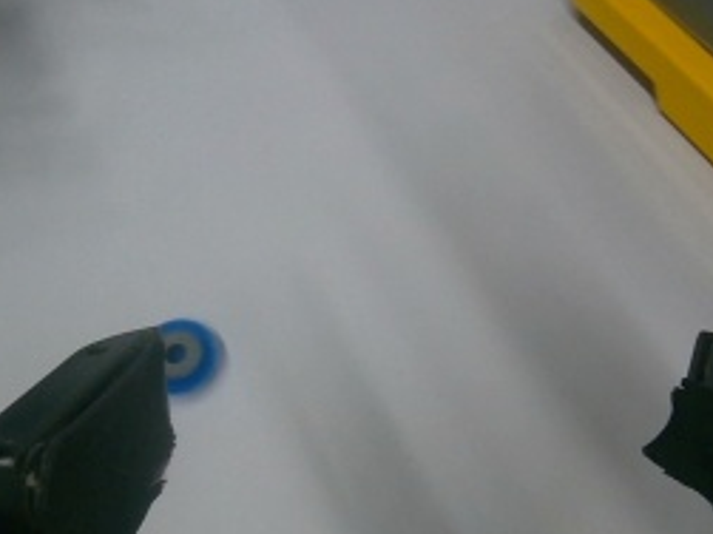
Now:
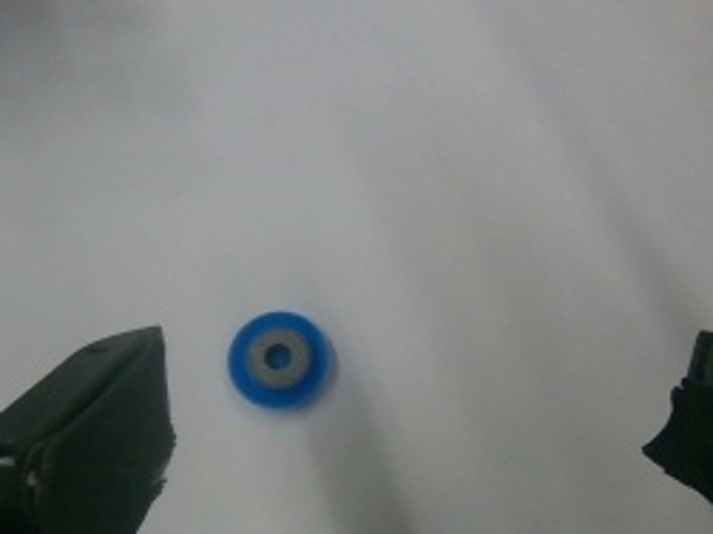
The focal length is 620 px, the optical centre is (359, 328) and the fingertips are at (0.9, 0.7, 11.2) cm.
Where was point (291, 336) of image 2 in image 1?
[187, 338]
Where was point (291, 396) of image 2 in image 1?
[184, 384]
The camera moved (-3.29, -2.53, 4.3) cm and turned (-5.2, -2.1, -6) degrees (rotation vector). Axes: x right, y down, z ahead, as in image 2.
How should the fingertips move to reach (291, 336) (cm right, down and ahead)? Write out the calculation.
In image 1: (187, 338)
Lens distortion: small
Without the rotation = (187, 338) rotated by (5.2, 2.1, 6) degrees = (213, 265)
Disparity in x = 213 - 291 = -78 px
Pixels from centre = 213 - 359 = -146 px
Depth = (focal length * move right - pixels from centre * move ahead) / disparity = (620 * (-3.29) - (-146) * 4.3) / (-78) = (-2039.8 - (-627.8)) / (-78) = -1412 / (-78) = 18.1 cm
Right of the camera = (x - centre x) * depth / focal length = (291 - 359) * 18.1 / 620 = -2.0 cm
Down from the camera = (y - centre y) * depth / focal length = (336 - 328) * 18.1 / 620 = 0.2 cm
From the fingertips = (right, down, depth) - fingertips = (-2.0, 0.2, 18.1) - (0.9, 0.7, 11.2) = (-2.9, -0.5, 6.9) cm
If I closed now, would that point be between the fingertips? no
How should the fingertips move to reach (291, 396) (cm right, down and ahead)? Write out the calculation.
In image 1: (184, 384)
Lens distortion: small
Without the rotation = (184, 384) rotated by (5.2, 2.1, 6) degrees = (207, 310)
Disparity in y = 310 - 396 = -86 px
Pixels from centre = 310 - 328 = -18 px
Depth = (focal length * move down - pixels from centre * move ahead) / disparity = (620 * (-2.53) - (-18) * 4.3) / (-86) = (-1568.6 - (-77.4)) / (-86) = -1491.2 / (-86) = 17.3 cm
Right of the camera = (x - centre x) * depth / focal length = (291 - 359) * 17.3 / 620 = -1.9 cm
Down from the camera = (y - centre y) * depth / focal length = (396 - 328) * 17.3 / 620 = 1.9 cm
From the fingertips = (right, down, depth) - fingertips = (-1.9, 1.9, 17.3) - (0.9, 0.7, 11.2) = (-2.8, 1.2, 6.1) cm
If I closed now, would that point be between the fingertips? no
